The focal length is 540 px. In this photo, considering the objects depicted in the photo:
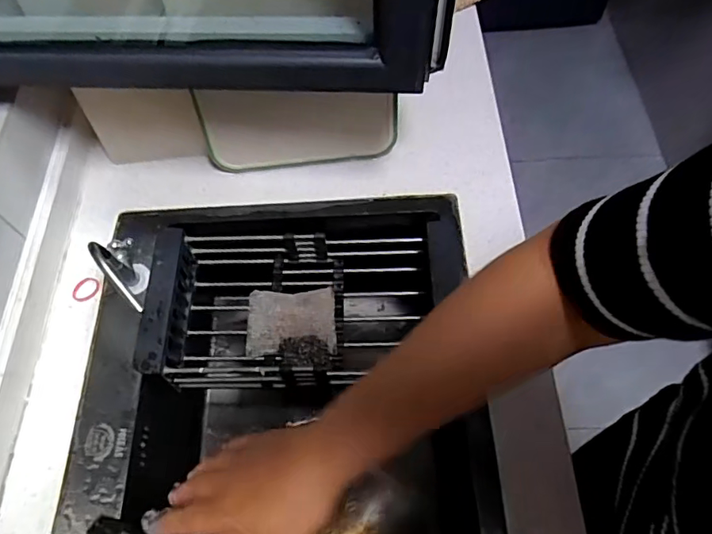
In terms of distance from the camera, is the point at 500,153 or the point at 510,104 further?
the point at 510,104

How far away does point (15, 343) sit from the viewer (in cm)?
58.5

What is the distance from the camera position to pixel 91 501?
1.721 ft

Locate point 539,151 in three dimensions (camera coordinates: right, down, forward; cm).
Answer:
(52.9, -33.5, 157.8)

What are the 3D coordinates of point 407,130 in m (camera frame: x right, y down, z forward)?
(0.071, -0.188, 0.742)

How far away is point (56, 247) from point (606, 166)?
1.484m

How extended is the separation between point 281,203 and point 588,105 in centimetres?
124.1

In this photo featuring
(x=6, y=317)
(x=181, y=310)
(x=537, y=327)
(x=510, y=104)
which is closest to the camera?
(x=537, y=327)

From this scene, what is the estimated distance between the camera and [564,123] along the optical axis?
1583mm

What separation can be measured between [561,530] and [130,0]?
0.717 m

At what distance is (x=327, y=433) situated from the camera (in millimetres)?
351

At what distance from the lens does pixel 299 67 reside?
509 mm

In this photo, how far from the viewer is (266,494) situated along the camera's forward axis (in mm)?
342

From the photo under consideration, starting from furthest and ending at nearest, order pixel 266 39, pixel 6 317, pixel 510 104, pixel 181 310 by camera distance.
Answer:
pixel 510 104 > pixel 181 310 > pixel 6 317 > pixel 266 39

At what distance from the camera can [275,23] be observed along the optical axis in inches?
20.45

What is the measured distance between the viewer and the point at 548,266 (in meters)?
0.364

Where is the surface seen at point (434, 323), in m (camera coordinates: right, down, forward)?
(0.054, 0.039, 0.370)

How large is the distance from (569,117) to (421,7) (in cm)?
126.6

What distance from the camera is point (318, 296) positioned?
2.321 feet

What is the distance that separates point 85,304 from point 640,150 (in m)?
1.570

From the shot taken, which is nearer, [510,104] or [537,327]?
[537,327]

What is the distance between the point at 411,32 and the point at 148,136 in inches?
15.00

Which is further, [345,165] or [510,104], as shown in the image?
[510,104]
